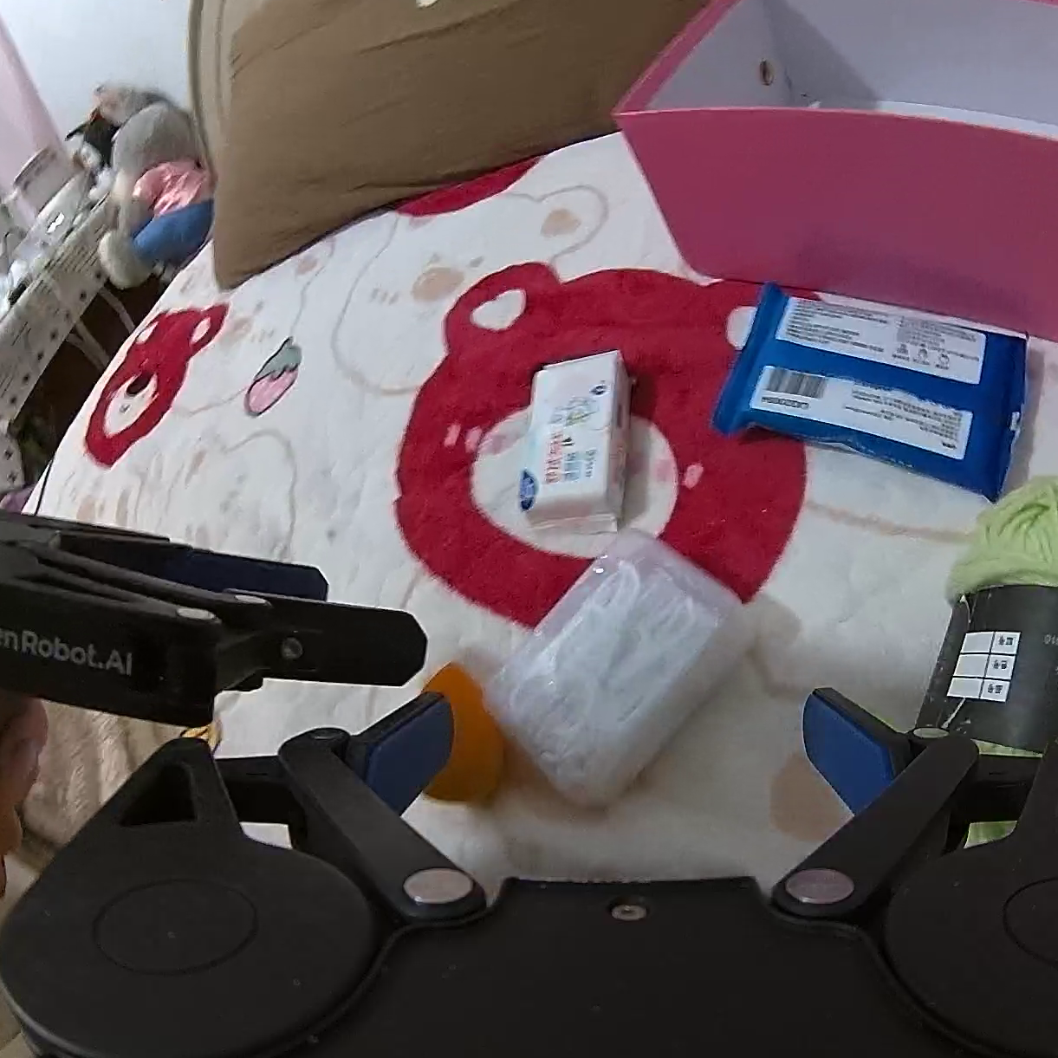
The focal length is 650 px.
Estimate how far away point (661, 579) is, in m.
0.233
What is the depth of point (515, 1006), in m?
0.042
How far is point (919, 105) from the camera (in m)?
0.322
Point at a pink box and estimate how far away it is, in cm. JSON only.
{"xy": [1047, 159], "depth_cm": 15.6}
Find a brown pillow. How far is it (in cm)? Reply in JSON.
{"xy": [368, 96], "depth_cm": 42.1}
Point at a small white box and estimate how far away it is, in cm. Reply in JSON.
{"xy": [580, 401], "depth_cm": 29.1}
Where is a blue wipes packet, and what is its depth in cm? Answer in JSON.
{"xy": [926, 393], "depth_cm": 23.4}
